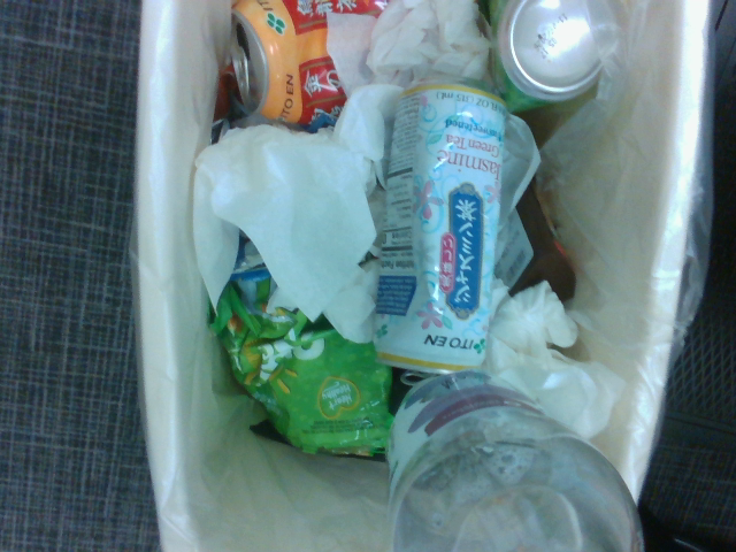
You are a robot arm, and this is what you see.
viewer distance to the green wrapper @ column 320, row 390: 15.1 inches
viewer distance to the pale can @ column 443, row 229: 12.9 inches
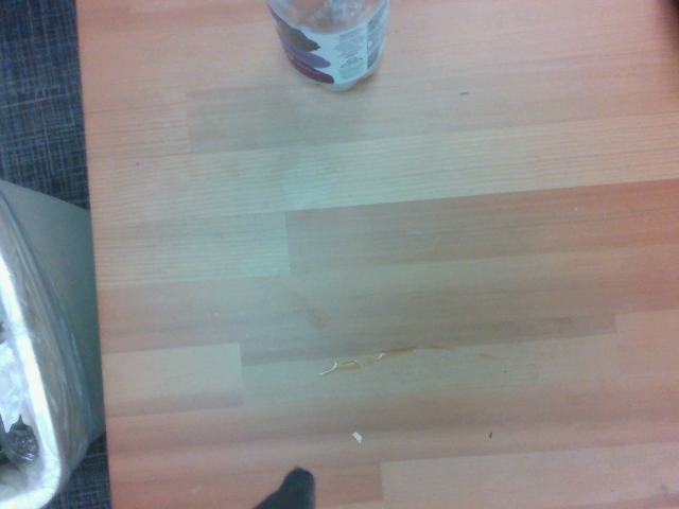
viewer distance to the bottle @ column 327, row 41: 13.4 inches
viewer distance to point column 414, row 319: 17.1 inches
